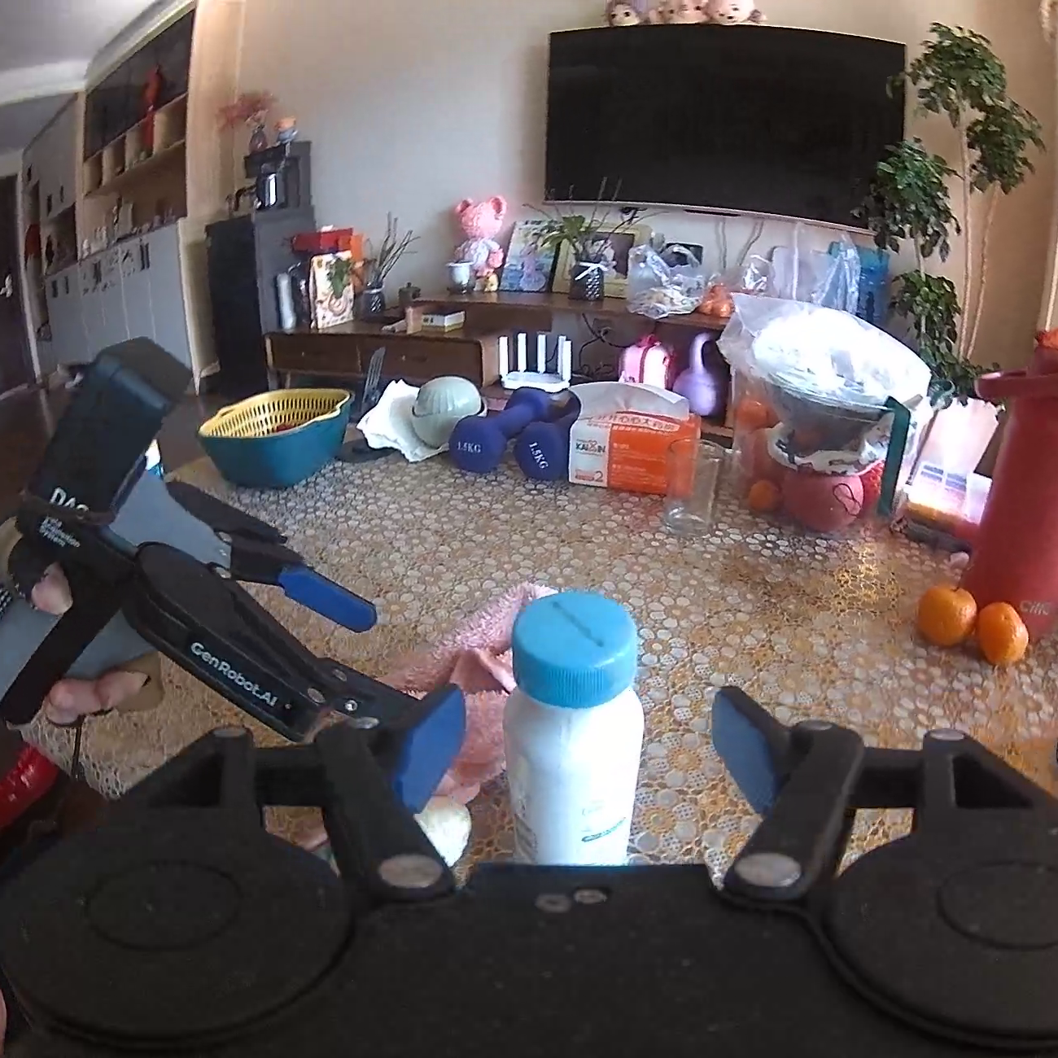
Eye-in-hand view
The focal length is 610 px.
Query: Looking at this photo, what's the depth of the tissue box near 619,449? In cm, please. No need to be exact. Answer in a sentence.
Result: The camera sees the tissue box near 619,449 at a depth of 61 centimeters.
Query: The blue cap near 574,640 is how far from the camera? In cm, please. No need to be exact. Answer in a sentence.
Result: Measured from the camera, the blue cap near 574,640 is 15 centimeters away.
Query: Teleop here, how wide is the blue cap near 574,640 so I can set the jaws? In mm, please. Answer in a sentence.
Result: For the blue cap near 574,640, the width is 32 millimeters.
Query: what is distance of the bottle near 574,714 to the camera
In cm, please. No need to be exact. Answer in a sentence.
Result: The range from the camera to the bottle near 574,714 is 16 centimeters.
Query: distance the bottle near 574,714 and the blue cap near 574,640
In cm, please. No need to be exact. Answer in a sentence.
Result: Taking depth into account, the bottle near 574,714 and the blue cap near 574,640 are 2 centimeters apart.
